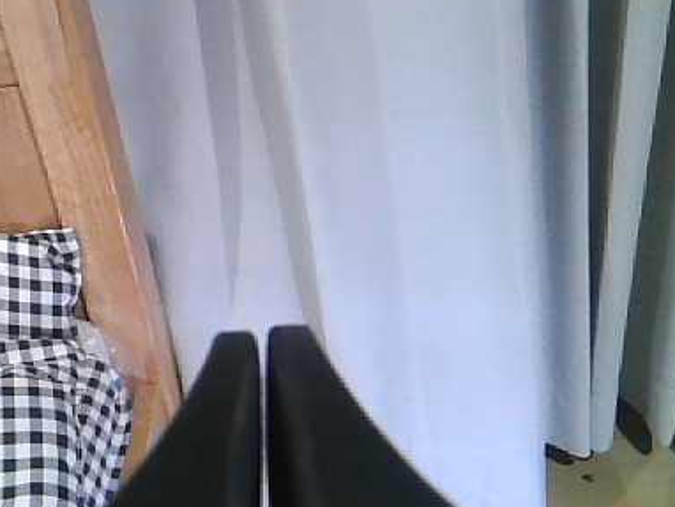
[request] Which of these is closer to the viewer: the spot at column 0, row 128 or the spot at column 610, row 57?
[reply] the spot at column 0, row 128
[request] Out of the spot at column 495, row 502 and the spot at column 244, row 225, which one is the farther away?
[reply] the spot at column 495, row 502
[request] The spot at column 506, row 334 is how far from the camera? Measure in centimetres.
[reply] 99.3 cm
[request] Tell me the distance from the camera to the spot at column 426, row 447. Measure in centimetres.
[reply] 105.2 cm
[request] how far away is the spot at column 610, row 57 from the spot at column 530, row 145
Measure in centimetres.
[reply] 17.0 cm
